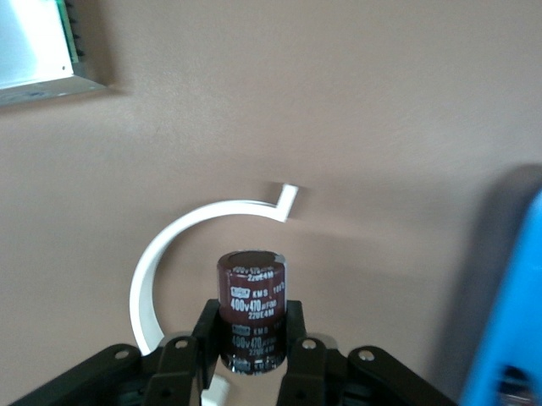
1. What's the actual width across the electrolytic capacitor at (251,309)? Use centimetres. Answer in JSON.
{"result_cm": 2.8}
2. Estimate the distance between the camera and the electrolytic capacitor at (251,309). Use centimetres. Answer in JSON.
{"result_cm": 12.9}
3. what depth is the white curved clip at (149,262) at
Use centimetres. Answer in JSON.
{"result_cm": 23.1}
